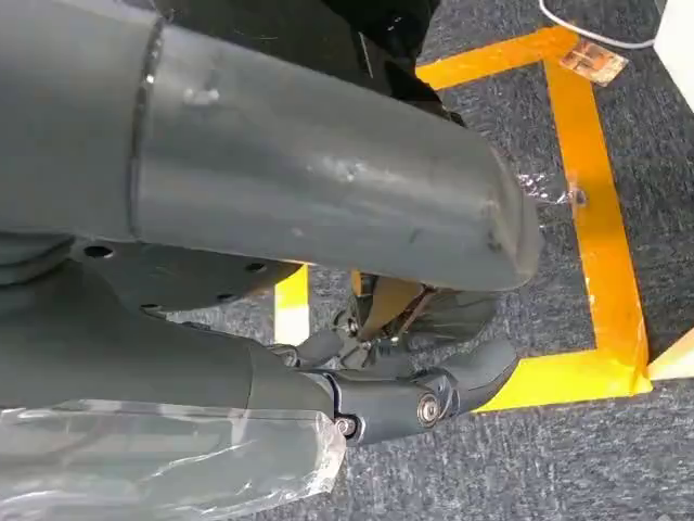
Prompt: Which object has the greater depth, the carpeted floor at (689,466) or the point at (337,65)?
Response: Looks like the carpeted floor at (689,466).

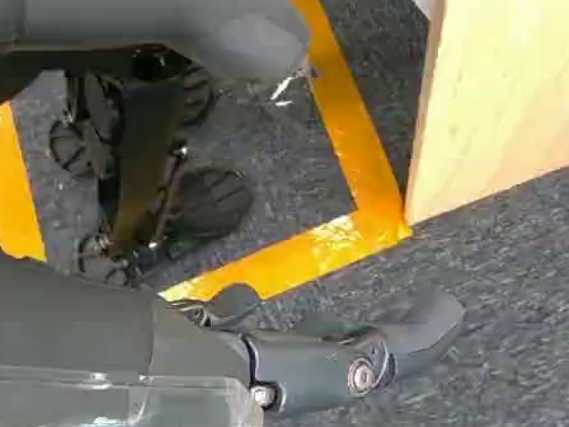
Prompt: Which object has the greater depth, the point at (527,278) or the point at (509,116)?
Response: Looks like the point at (527,278).

